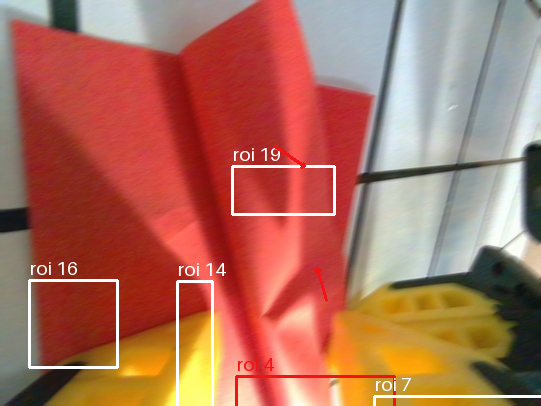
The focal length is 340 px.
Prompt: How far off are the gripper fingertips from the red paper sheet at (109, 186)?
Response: About 5.8 cm

